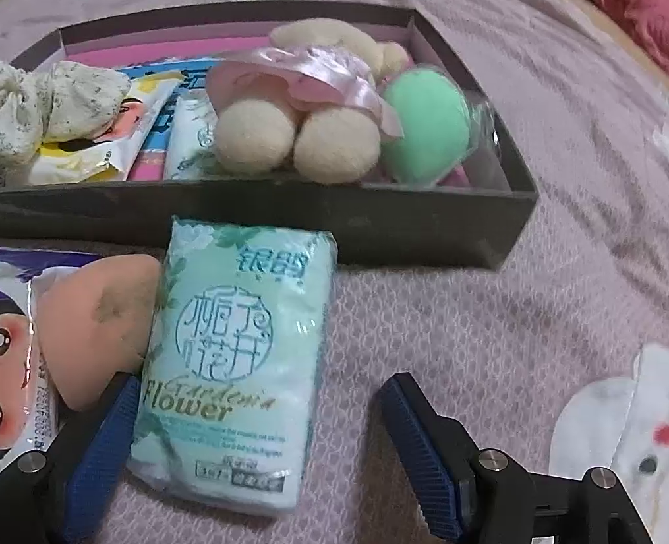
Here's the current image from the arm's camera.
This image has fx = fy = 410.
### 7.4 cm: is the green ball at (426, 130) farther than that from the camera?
Yes

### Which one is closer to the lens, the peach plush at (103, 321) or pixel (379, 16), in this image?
The peach plush at (103, 321)

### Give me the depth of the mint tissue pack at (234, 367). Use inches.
3.7 in

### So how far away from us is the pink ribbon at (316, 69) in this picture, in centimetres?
10.7 cm

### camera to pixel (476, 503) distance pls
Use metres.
0.069 m

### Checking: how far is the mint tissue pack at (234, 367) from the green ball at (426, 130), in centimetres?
10.3 cm

